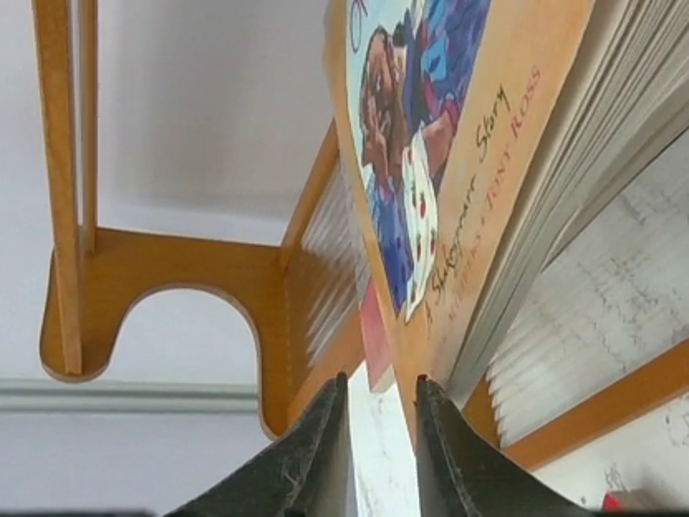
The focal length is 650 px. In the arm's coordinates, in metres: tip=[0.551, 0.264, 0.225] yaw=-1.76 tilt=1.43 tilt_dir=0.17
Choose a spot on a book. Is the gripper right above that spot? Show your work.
Book: pixel (514, 45)
Where the gripper would land: right of the picture
Offset right in the picture ≈ 0.064 m (measured in the arm's xy plane; from this camera angle, the point appears left of the landing spot)
Offset up in the picture ≈ 0.047 m
Picture right, in the arm's axes = (cos(yaw), sin(yaw)) = (cos(-1.76), sin(-1.76)) = (-0.188, -0.982)
Picture up, in the arm's axes = (-sin(yaw), cos(yaw)) = (0.982, -0.188)
Move = offset right × picture right + offset up × picture up = 0.064 × (-0.188, -0.982) + 0.047 × (0.982, -0.188) = (0.034, -0.072) m
Target = tip + move = (0.551, 0.264) + (0.034, -0.072) = (0.585, 0.192) m
Distance to move = √(0.034² + (-0.072)²) = 0.080 m
Lined up (within 0.02 m)? 0.080 ≥ 0.02, so no
